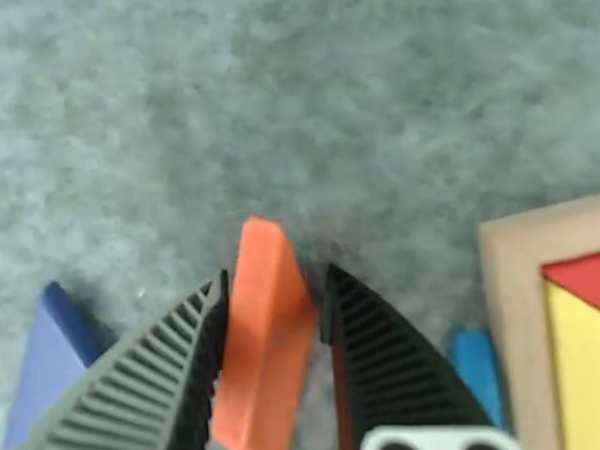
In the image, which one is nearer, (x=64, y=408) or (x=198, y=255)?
(x=64, y=408)

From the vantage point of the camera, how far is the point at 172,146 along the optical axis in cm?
10.2

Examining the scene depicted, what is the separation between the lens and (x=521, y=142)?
107 mm

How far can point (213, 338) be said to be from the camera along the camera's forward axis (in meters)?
0.101

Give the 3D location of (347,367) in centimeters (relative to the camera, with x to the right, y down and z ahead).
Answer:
(0.8, 2.5, 9.2)

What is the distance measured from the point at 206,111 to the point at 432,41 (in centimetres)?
4.5

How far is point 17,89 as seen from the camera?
97mm

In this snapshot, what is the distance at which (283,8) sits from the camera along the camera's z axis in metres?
0.096

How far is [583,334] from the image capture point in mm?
109

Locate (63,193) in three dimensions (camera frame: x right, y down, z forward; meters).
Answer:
(-0.048, -0.006, 0.104)

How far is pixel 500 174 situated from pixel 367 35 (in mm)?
39

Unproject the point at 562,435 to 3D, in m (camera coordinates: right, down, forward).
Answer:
(0.057, 0.046, 0.118)

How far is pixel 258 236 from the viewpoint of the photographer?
0.101 m

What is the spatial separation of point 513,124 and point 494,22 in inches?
0.78

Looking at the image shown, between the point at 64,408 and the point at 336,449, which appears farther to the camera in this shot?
the point at 336,449

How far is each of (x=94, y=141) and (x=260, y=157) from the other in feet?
0.107

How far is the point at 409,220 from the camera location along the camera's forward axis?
110 mm

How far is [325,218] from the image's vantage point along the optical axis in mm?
109

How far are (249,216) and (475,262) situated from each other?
4.9cm
